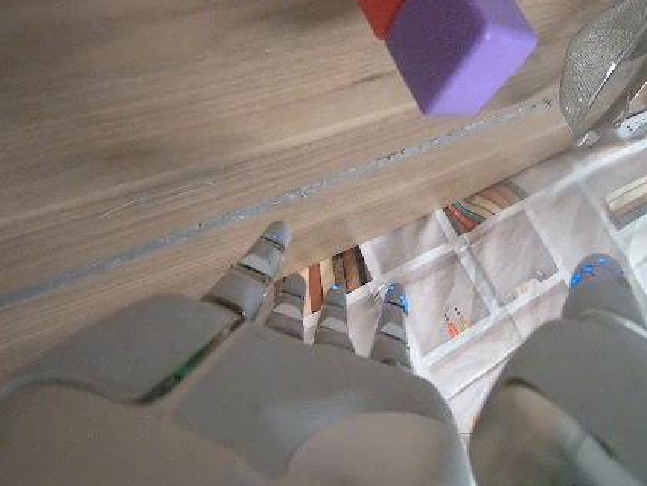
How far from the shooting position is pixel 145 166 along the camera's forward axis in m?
0.238

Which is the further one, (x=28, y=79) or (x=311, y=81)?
(x=311, y=81)

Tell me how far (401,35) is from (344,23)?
63mm

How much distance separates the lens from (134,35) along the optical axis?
0.552 feet

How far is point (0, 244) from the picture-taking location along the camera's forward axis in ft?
0.819

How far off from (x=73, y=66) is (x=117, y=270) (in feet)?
0.657

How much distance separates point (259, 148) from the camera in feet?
0.870

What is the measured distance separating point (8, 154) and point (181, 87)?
0.084m

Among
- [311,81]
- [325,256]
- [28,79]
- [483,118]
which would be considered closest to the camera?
[28,79]

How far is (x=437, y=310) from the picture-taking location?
0.581 metres

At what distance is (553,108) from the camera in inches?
17.33

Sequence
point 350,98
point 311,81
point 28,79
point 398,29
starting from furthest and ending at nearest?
point 350,98
point 311,81
point 28,79
point 398,29

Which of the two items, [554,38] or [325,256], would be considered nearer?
[554,38]

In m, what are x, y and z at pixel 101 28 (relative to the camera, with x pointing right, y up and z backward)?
(-0.086, 0.079, -0.161)

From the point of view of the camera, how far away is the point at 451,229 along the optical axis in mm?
632

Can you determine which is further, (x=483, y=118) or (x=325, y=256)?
(x=325, y=256)

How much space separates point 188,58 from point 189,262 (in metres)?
0.229

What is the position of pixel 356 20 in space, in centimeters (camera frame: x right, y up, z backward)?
(2.1, 11.7, -20.1)

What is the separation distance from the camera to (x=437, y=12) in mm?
130

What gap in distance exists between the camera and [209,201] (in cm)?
29.8

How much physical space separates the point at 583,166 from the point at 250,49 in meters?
0.760

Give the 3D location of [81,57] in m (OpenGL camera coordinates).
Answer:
(-0.098, 0.071, -0.168)

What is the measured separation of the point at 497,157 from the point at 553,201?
0.234 metres
